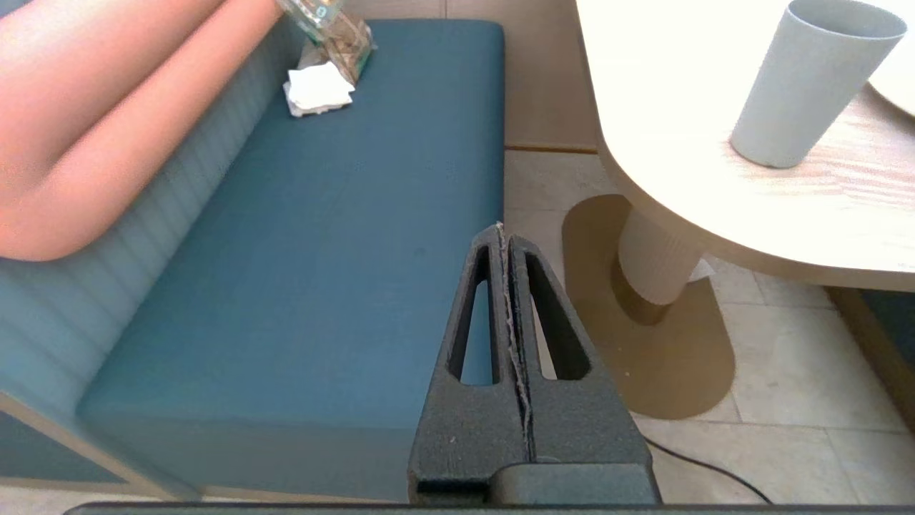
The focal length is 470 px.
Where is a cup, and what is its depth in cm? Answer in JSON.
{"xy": [837, 36], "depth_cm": 31.4}
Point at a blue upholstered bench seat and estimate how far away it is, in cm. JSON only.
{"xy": [261, 381], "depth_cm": 58.1}
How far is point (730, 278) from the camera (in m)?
1.27
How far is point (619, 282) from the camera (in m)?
1.18
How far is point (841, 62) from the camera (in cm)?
32.4
